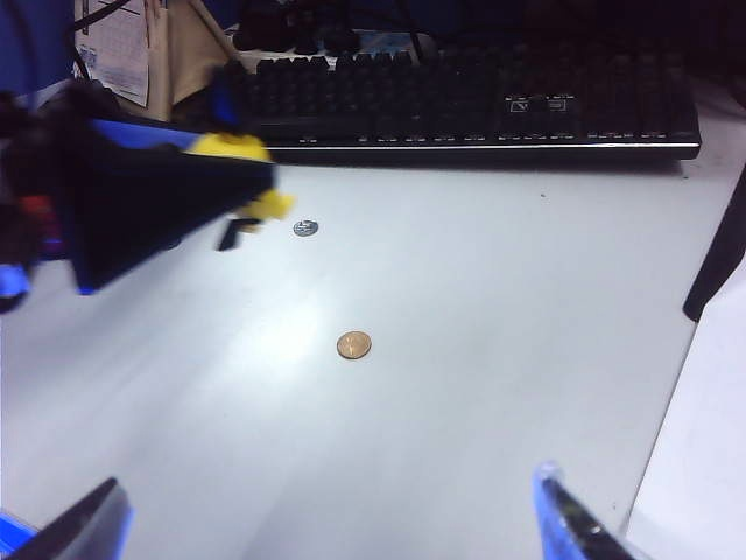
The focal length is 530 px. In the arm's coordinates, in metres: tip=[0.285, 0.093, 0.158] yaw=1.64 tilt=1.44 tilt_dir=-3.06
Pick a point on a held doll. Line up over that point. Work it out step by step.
Held doll: pixel (234, 145)
Spot straight below the gripper: below the picture
Offset right in the picture ≈ -0.054 m
Offset up in the picture ≈ 0.151 m
Picture right, in the arm's axes = (cos(yaw), sin(yaw)) = (cos(1.64), sin(1.64)) = (-0.069, 0.998)
Picture up, in the arm's axes = (-sin(yaw), cos(yaw)) = (-0.998, -0.069)
Move = offset right · picture right + offset up · picture up = -0.054 · (-0.069, 0.998) + 0.151 · (-0.998, -0.069) = (-0.147, -0.064) m
Target = tip + move = (0.285, 0.093) + (-0.147, -0.064) = (0.138, 0.029) m
Length of the move = √((-0.147)² + (-0.064)²) = 0.160 m
Lined up before the move (within 0.02 m)? 0.160 ≥ 0.02, so no
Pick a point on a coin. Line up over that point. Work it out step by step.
Coin: pixel (352, 345)
Spot straight below the gripper: below the picture
Offset right in the picture ≈ -0.026 m
Offset up in the picture ≈ 0.161 m
Picture right, in the arm's axes = (cos(yaw), sin(yaw)) = (cos(1.64), sin(1.64)) = (-0.069, 0.998)
Picture up, in the arm's axes = (-sin(yaw), cos(yaw)) = (-0.998, -0.069)
Move = offset right · picture right + offset up · picture up = -0.026 · (-0.069, 0.998) + 0.161 · (-0.998, -0.069) = (-0.159, -0.037) m
Target = tip + move = (0.285, 0.093) + (-0.159, -0.037) = (0.126, 0.056) m
Length of the move = √((-0.159)² + (-0.037)²) = 0.163 m
Lined up before the move (within 0.02 m)? 0.163 ≥ 0.02, so no
